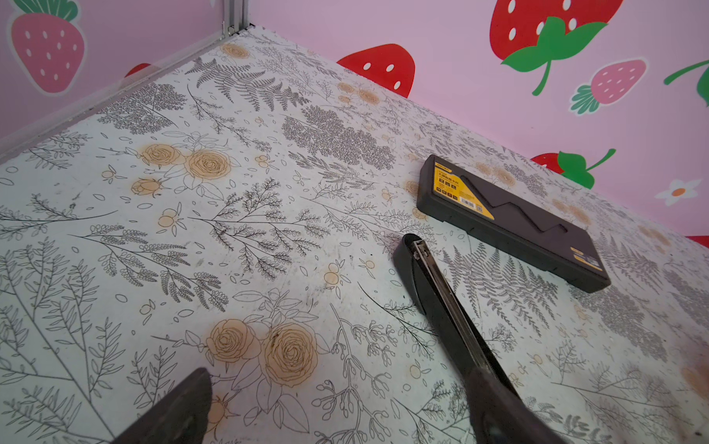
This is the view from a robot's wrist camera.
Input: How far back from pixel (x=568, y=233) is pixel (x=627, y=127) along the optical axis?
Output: ~15.4 centimetres
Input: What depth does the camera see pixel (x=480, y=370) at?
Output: ~8.8 centimetres
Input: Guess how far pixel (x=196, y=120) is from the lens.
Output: ~27.9 centimetres
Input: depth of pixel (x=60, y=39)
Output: ~24.6 centimetres
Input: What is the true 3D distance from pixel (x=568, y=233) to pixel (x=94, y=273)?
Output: ~49.4 centimetres
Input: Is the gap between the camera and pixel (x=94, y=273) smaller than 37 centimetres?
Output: yes
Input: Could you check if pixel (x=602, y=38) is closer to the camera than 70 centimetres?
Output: yes
